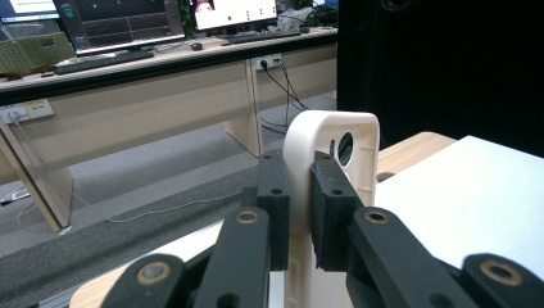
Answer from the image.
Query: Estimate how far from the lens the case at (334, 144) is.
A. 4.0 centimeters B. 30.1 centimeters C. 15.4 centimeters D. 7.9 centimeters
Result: C
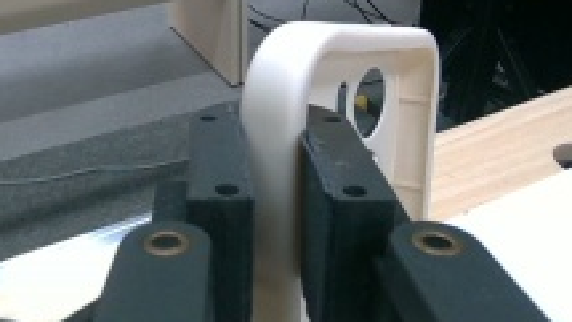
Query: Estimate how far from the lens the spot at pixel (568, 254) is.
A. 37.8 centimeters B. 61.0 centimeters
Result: A
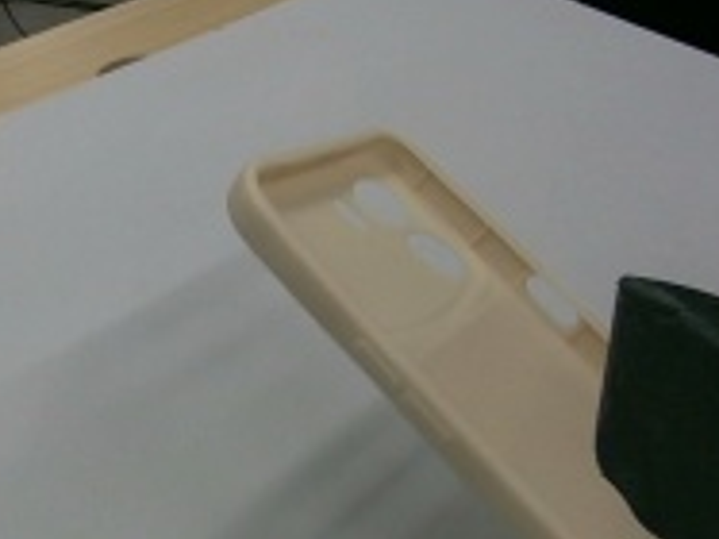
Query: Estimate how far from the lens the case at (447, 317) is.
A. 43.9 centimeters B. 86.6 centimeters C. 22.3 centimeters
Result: C
